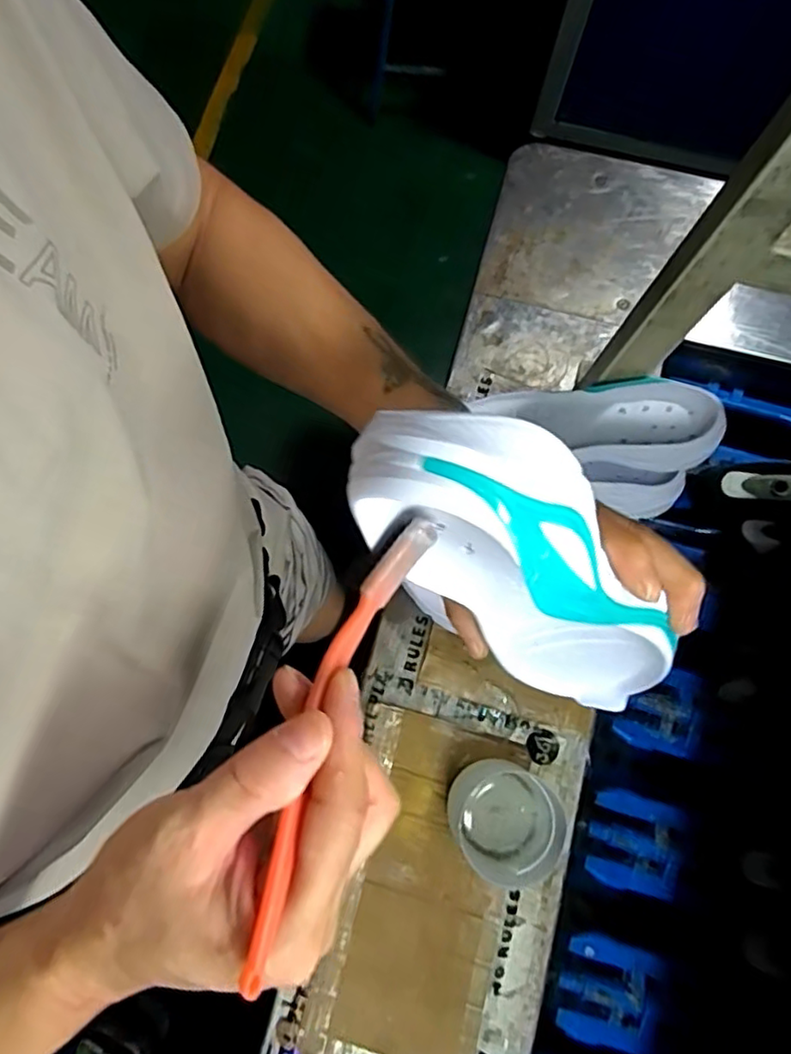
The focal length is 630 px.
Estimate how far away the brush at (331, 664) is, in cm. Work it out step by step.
Edges: (422, 518), (240, 991)
Physical size parallel to the image plane: about 18.2 cm
Apparent size = sqrt((422 - 240)^2 + (991 - 518)^2) = 507 px
Distance = focal length * physical size / apparent size = 630 * 18.2 / 507 = 22.6 cm
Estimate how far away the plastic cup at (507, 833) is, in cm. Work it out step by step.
Edges: (506, 760), (506, 889)
Physical size parallel to the image plane: about 11.8 cm
Apparent size = 889 - 760 = 129 px
Distance = focal length * physical size / apparent size = 630 * 11.8 / 129 = 57.6 cm
